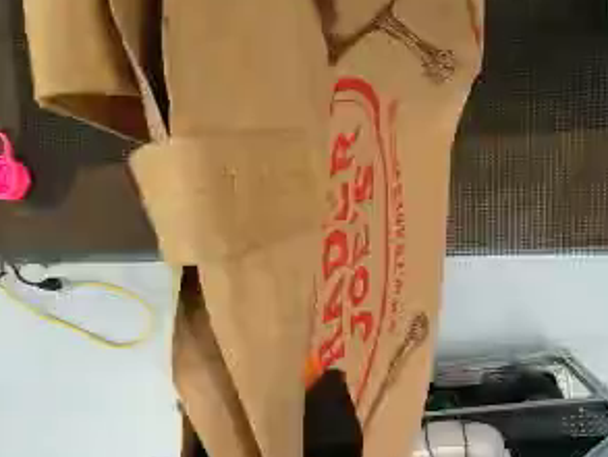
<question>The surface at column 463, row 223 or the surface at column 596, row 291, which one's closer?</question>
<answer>the surface at column 463, row 223</answer>
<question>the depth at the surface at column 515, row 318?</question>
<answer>1168 mm</answer>
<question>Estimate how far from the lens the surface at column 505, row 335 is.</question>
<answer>1174 mm</answer>
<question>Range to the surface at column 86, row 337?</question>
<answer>1379 mm</answer>
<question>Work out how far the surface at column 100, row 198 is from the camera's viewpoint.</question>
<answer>603 mm</answer>
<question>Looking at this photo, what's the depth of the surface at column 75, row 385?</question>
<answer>1395 mm</answer>
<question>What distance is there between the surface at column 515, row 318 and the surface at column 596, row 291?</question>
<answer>179 mm</answer>
